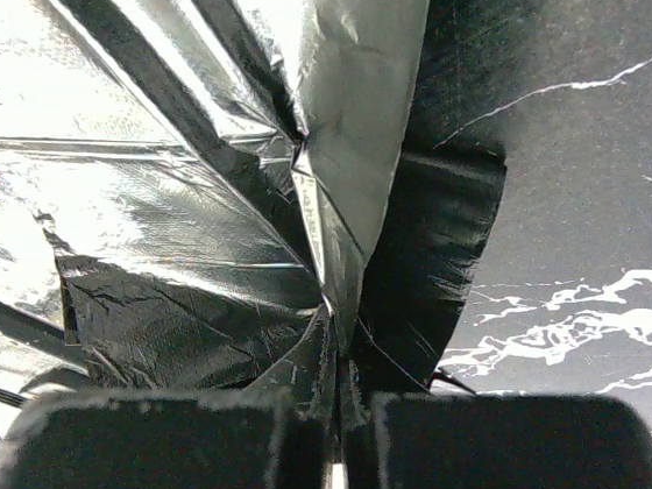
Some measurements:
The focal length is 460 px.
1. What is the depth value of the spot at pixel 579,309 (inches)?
Roughly 4.9 in.
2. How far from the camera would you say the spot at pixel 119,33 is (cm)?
Somewhere near 8.4 cm.
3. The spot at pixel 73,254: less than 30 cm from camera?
Yep
